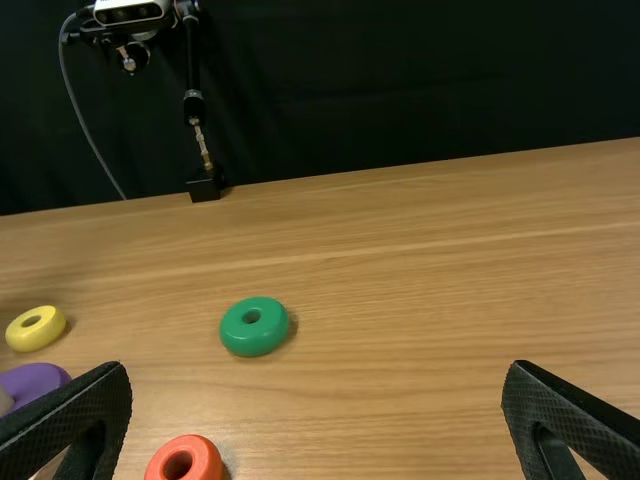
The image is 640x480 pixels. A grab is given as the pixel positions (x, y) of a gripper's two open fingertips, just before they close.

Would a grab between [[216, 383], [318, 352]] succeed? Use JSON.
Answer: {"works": false, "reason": "misses"}

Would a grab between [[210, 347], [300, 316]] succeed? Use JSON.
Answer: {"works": true}

